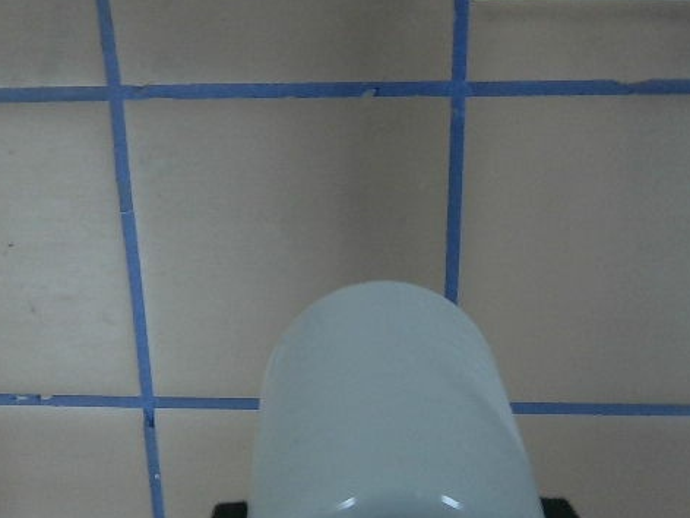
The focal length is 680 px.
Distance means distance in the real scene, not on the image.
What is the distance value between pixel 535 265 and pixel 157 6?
0.321 meters

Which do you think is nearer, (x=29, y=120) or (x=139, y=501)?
(x=29, y=120)

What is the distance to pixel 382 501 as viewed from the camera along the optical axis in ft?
0.391

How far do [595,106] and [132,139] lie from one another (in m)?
0.325

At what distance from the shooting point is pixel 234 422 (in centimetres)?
55.1

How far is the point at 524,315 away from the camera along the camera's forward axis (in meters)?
0.513

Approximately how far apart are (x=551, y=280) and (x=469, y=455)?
1.300ft

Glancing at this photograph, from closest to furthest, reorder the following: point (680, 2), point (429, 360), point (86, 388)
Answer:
point (429, 360)
point (680, 2)
point (86, 388)

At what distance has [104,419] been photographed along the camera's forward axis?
55.6cm

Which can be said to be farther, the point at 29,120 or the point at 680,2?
the point at 29,120

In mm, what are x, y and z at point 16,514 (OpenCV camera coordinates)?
(-290, 225, 586)

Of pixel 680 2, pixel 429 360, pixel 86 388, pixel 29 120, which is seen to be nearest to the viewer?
pixel 429 360

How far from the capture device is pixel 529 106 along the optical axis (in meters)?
0.471

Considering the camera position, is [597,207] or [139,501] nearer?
[597,207]

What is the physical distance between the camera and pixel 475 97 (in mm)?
471

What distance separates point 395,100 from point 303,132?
6.8 cm

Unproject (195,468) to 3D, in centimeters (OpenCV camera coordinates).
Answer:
(-12.7, 17.7, 56.5)

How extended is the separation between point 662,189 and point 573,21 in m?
0.132

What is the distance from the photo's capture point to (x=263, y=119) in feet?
1.581

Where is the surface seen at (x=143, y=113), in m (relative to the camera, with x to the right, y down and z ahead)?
(-0.142, -0.103, 0.485)

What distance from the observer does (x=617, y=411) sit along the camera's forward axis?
0.531 m

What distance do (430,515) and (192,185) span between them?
1.352 ft

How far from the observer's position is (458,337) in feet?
0.570
